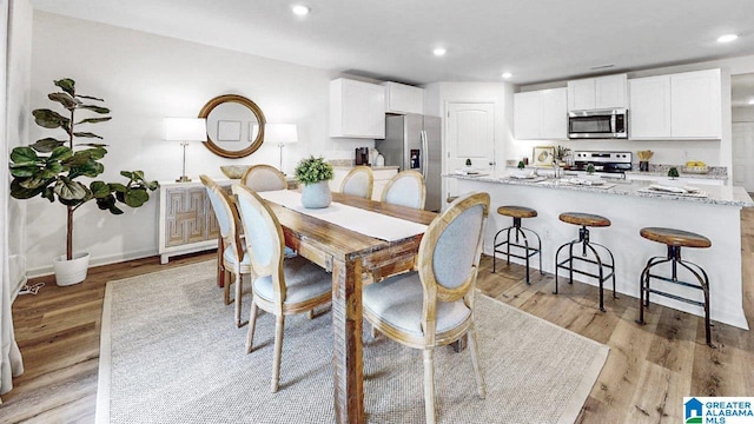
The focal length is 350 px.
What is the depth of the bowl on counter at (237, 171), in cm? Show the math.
Endpoints: (219, 167), (249, 167)
True size ≈ 35.1 cm
Size in pixels = 249 - 219 = 30 px
Distance = focal length · true size / size in pixels = 350 · 35.1 / 30 = 409.5 cm
